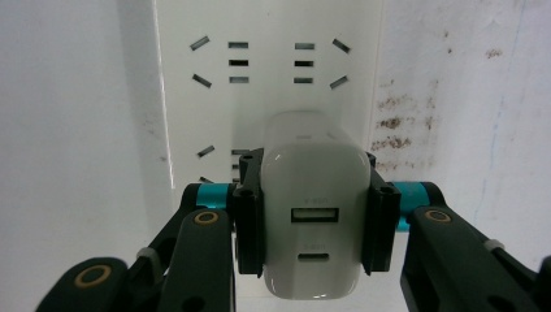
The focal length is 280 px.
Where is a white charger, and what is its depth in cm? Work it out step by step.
Pixel: (315, 170)
Edges: (264, 206), (365, 206)
Span in the image = 365 - 264 = 101 px
True span ≈ 2.9 cm
Distance from the camera = focal length × true span / span in the image = 280 × 2.9 / 101 = 8.0 cm
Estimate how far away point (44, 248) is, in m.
0.157
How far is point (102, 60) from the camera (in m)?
0.131
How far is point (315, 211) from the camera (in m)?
0.081
